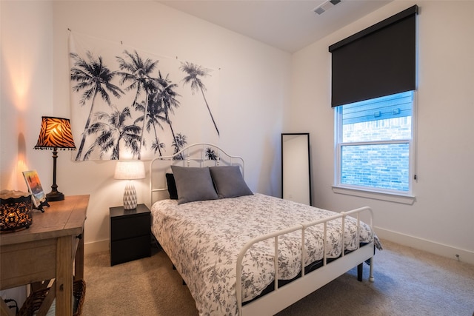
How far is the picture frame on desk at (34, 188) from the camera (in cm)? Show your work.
Opposite edges: (29, 170), (43, 211)
Real size ≈ 25.7 cm
Apparent size = √((43 - 29)² + (211 - 170)²) = 43 px
Focal length ≈ 210 px
Distance from the camera = focal length × real size / apparent size = 210 × 25.7 / 43 = 125.5 cm
